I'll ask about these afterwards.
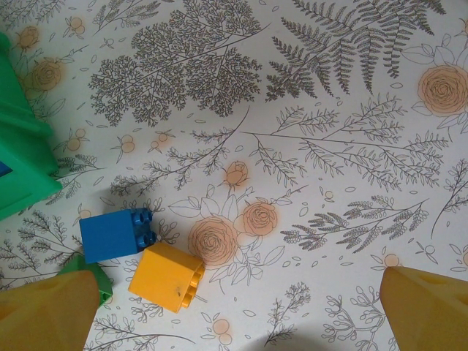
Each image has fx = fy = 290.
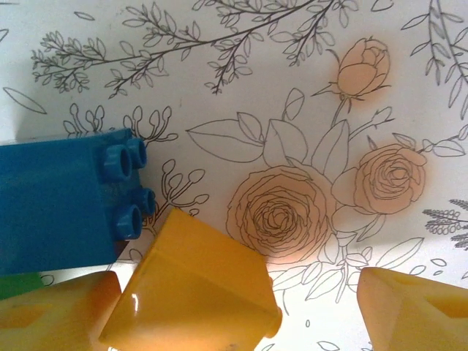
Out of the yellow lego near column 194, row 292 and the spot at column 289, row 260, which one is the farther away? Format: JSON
{"result": "spot at column 289, row 260"}
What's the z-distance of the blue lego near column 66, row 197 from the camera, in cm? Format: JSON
{"result_cm": 6.5}
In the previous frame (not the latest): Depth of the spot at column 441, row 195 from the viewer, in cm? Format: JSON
{"result_cm": 21.4}
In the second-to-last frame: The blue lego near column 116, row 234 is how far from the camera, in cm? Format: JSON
{"result_cm": 19.8}
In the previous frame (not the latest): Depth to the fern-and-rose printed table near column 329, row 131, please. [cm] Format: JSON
{"result_cm": 22.4}
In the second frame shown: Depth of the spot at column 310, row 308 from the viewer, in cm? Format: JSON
{"result_cm": 11.3}
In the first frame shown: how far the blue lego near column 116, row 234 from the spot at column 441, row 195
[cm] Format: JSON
{"result_cm": 24.2}
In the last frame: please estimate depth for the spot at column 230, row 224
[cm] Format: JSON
{"result_cm": 10.3}
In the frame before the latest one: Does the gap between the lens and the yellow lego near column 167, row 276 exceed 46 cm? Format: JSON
{"result": false}
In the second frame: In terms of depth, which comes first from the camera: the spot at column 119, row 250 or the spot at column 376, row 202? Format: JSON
{"result": "spot at column 119, row 250"}
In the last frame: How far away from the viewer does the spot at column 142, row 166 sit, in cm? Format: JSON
{"result_cm": 8.8}
